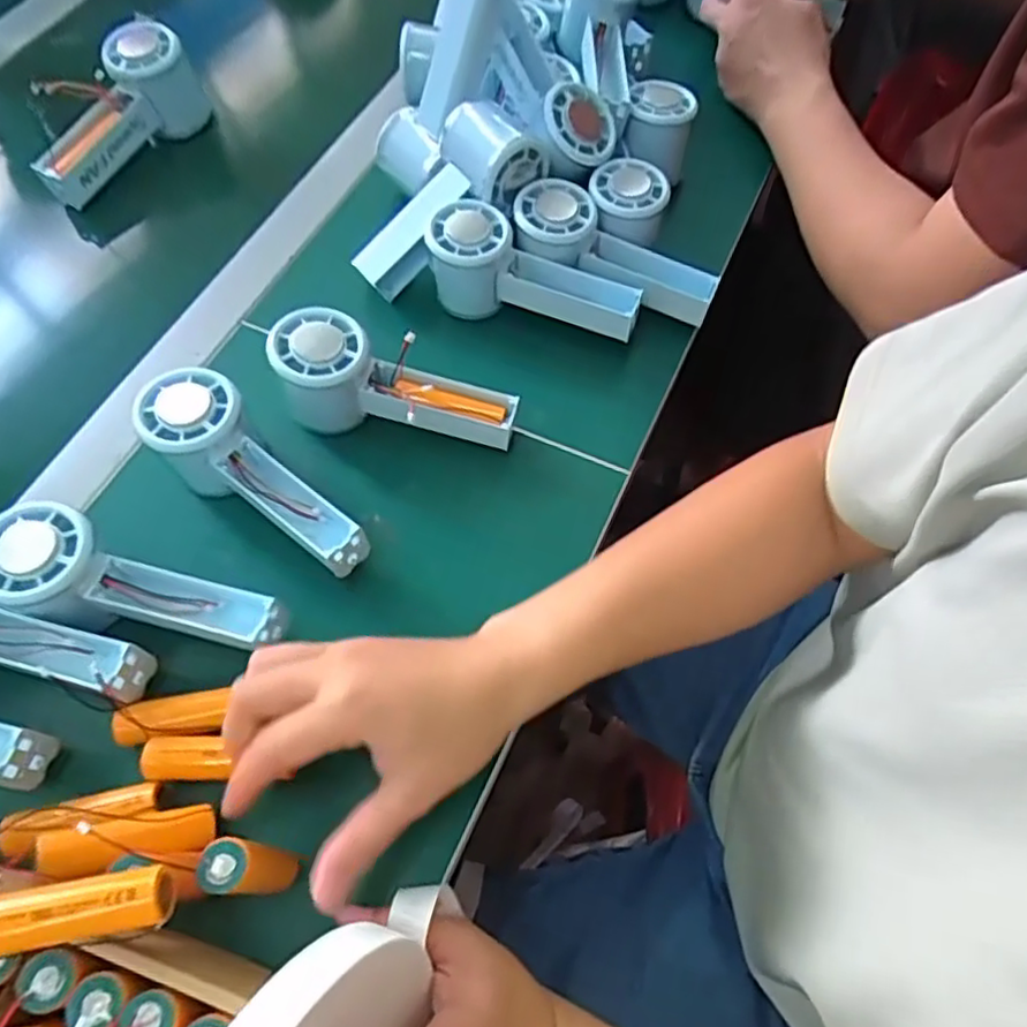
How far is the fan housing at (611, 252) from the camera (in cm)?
50.8
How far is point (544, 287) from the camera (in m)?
0.477
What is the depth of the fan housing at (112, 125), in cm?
54.9
